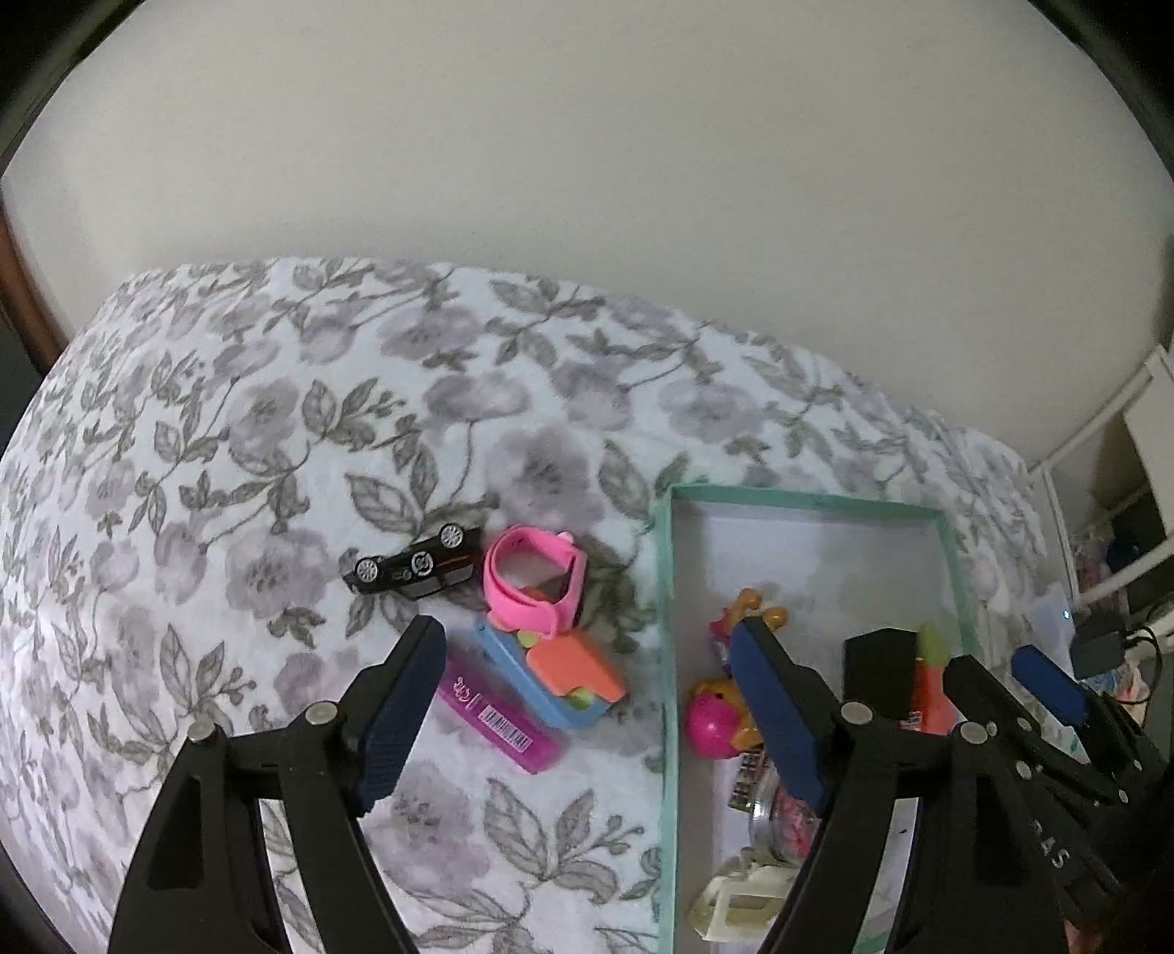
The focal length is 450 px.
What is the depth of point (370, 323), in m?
0.301
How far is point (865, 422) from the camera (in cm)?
32.3
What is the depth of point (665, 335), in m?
0.328
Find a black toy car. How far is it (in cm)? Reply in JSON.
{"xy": [442, 561], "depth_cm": 20.1}
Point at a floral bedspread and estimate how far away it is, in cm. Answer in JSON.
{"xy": [242, 428], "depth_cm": 24.6}
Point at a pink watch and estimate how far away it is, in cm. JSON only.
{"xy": [511, 607], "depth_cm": 18.7}
